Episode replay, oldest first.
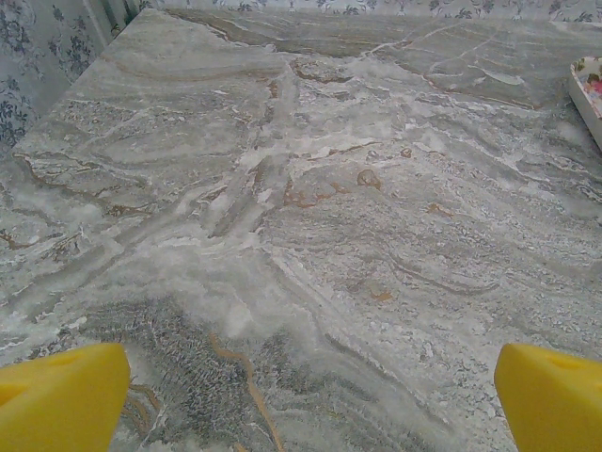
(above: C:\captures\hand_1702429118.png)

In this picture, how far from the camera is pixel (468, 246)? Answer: The camera is 7.3 inches from pixel (468, 246).
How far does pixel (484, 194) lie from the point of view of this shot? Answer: Depth: 8.1 inches.
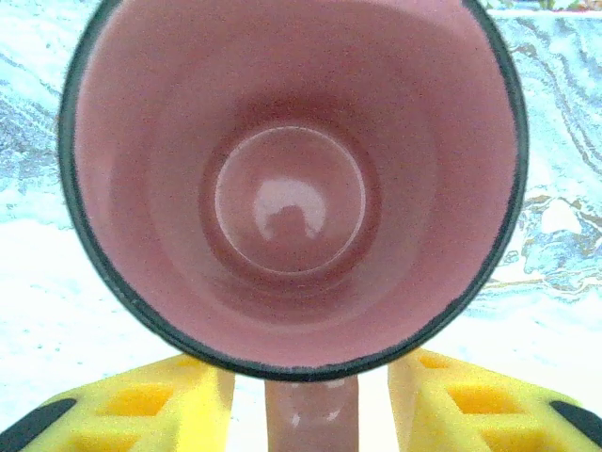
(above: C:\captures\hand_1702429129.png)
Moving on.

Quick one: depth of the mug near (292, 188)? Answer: Looks like 6.8 inches.
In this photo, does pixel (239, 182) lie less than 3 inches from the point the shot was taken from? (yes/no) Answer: no
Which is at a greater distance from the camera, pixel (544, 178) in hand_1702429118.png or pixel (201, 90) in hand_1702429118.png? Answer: I think pixel (201, 90) in hand_1702429118.png.
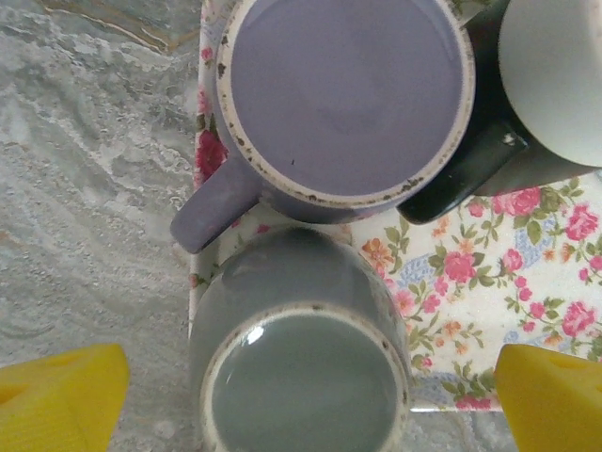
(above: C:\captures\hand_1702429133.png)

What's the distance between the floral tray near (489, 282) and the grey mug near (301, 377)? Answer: roughly 5.8 inches
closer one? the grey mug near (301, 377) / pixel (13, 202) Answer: The grey mug near (301, 377) is in front.
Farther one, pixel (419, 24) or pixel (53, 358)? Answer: Pixel (419, 24) is deeper.
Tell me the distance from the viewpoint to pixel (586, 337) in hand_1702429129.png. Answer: About 7.5 inches.
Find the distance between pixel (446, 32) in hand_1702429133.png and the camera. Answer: 4.1 inches, roughly.
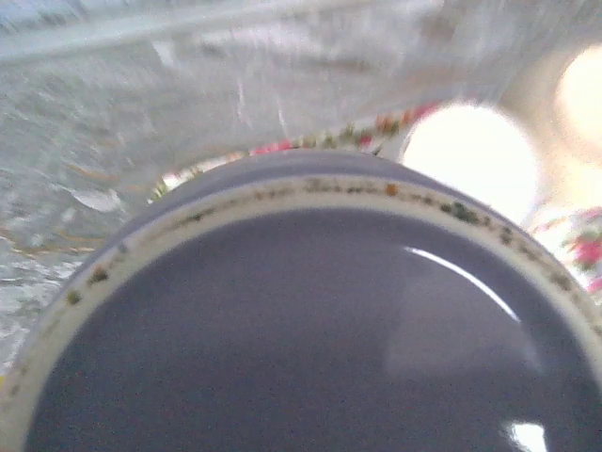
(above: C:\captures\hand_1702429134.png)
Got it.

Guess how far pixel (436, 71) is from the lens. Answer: 11.1 inches from the camera.
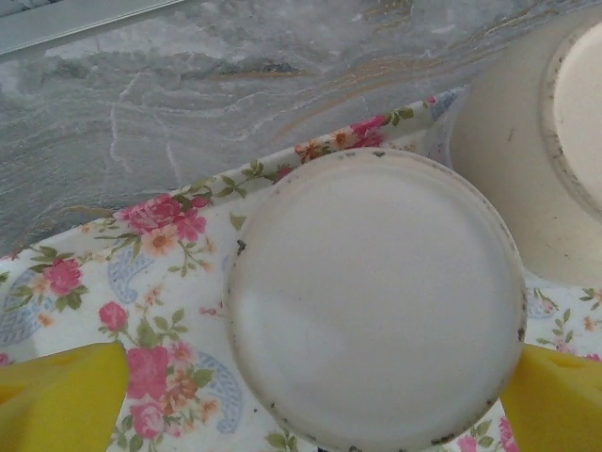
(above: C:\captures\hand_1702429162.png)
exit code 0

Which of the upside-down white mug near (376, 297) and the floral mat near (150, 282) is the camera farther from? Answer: It would be the floral mat.
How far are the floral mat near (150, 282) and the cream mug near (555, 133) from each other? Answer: Estimated: 6.7 inches.
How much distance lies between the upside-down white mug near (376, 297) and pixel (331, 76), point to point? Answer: Somewhere around 6.0 inches.
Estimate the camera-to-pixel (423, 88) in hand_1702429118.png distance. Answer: Its depth is about 10.7 inches.
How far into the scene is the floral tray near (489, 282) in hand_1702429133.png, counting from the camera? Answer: It's 7.8 inches away.
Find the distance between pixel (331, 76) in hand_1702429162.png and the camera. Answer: About 7.8 inches.
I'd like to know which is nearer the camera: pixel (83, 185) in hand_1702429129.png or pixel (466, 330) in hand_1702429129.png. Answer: Closer: pixel (83, 185) in hand_1702429129.png
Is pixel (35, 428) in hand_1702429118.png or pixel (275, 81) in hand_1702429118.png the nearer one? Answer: The nearer one is pixel (35, 428) in hand_1702429118.png.
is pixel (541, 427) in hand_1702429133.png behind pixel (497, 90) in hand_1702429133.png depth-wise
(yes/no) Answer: no
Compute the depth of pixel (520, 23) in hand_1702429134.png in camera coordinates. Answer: That's 11.7 inches.
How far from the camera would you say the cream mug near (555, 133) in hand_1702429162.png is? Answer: The camera is 3.7 inches from the cream mug near (555, 133) in hand_1702429162.png.
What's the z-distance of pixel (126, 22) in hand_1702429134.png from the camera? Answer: 10.3 inches from the camera.
